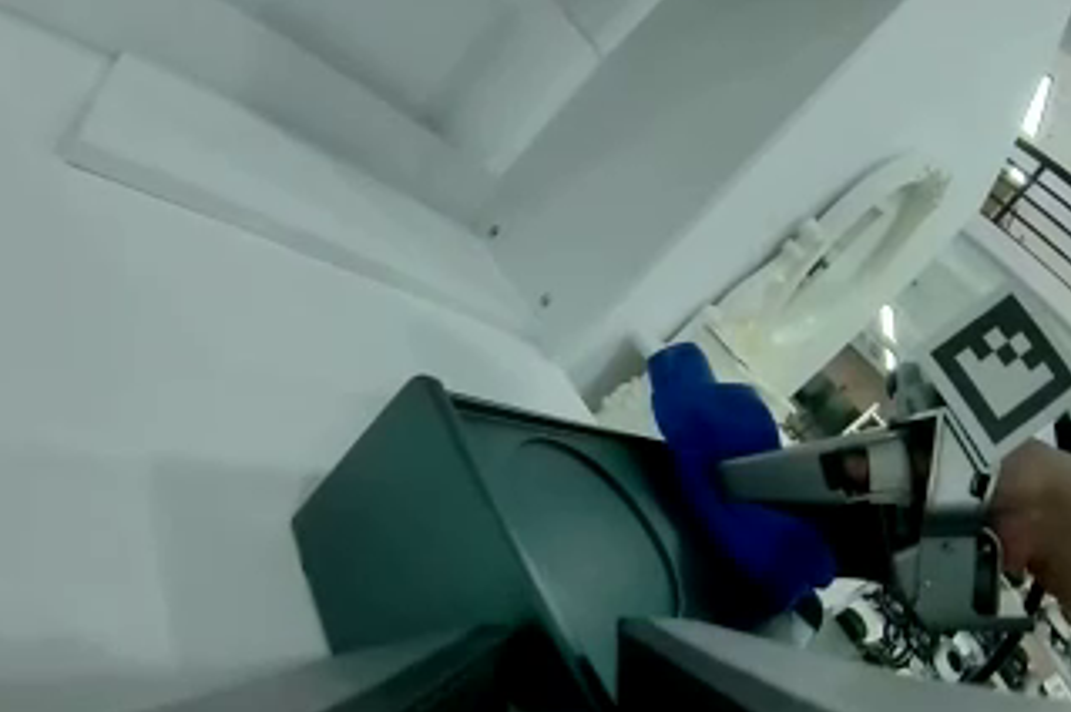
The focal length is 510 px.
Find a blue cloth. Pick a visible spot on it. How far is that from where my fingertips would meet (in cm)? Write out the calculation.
Where the fingertips would meet: at (583, 610), depth ≈ 11.0 cm
Blue cloth: at (716, 421), depth ≈ 28.0 cm
Ahead = object depth - fingertip depth = 28.0 - 11.0 = 17.0 cm
Right of the fingertips ≈ 8.8 cm
Down from the fingertips ≈ -2.8 cm
Distance = √(ahead² + right² + down²) = √(17.0² + 8.8² + (-2.8)²) = 19.3 cm
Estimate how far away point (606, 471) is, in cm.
21.5
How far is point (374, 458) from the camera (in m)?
0.15
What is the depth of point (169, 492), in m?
0.14
